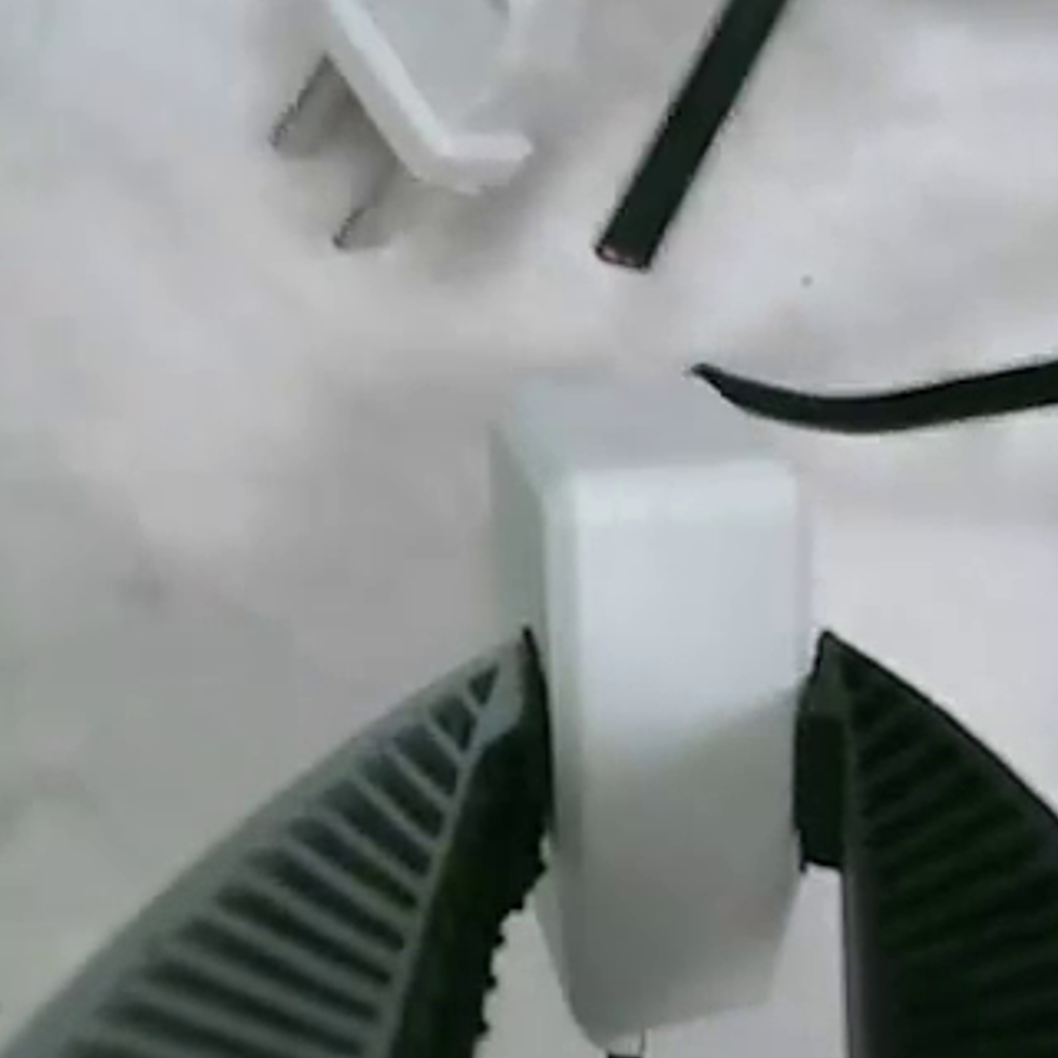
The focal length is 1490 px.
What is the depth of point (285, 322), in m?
0.154
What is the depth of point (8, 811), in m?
0.176
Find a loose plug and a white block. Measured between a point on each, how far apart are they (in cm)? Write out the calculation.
Loose plug: at (441, 44), depth ≈ 13.5 cm
White block: at (662, 557), depth ≈ 10.9 cm
Gap across the image ≈ 4.8 cm
Depth gap = 13.5 - 10.9 = 2.6 cm
Total distance = sqrt(gap across the image^2 + depth gap^2) = sqrt(4.8^2 + 2.6^2) = 5.5 cm
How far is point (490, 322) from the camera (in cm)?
15.2
